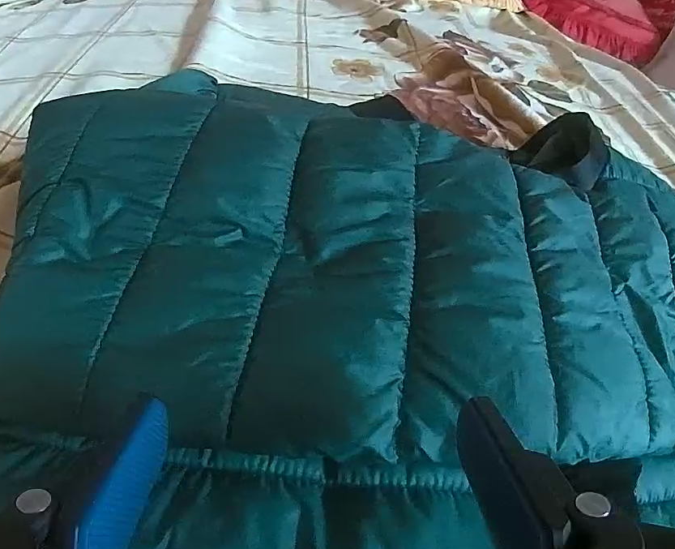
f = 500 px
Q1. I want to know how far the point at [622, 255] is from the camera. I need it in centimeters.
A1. 21.0

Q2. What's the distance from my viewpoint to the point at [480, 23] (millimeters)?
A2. 718

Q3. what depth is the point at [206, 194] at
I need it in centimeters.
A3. 18.4

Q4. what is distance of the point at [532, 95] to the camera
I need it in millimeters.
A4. 443

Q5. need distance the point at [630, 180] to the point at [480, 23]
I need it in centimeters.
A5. 55.6

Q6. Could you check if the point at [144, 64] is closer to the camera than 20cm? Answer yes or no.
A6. no

